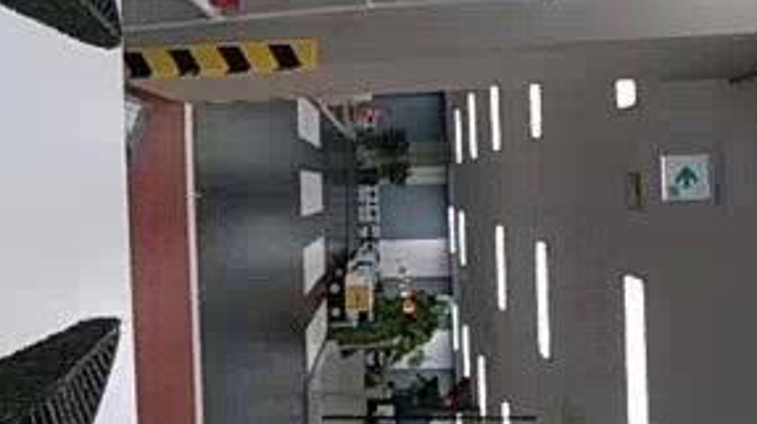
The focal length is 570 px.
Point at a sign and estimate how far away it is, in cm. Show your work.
Position in the image: (687, 167)
Endpoints: (664, 180), (711, 177)
Size in the image = sqrt((711 - 664)^2 + (180 - 177)^2) = 47 px
Physical size ≈ 22.7 cm
Distance from the camera = focal length * physical size / size in the image = 570 * 22.7 / 47 = 275.3 cm
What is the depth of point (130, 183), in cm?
234.7
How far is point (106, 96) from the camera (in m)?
0.519
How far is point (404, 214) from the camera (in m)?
11.120
